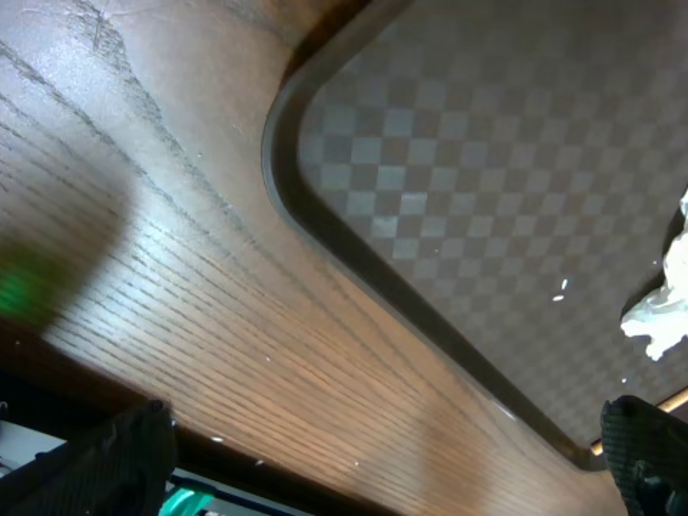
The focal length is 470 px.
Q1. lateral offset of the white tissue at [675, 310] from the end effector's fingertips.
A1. Just about 182 mm to the right.

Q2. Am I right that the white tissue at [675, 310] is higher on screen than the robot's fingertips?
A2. Yes.

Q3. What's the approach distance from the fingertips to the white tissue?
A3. 175 mm more.

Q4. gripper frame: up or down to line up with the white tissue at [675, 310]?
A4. Move down.

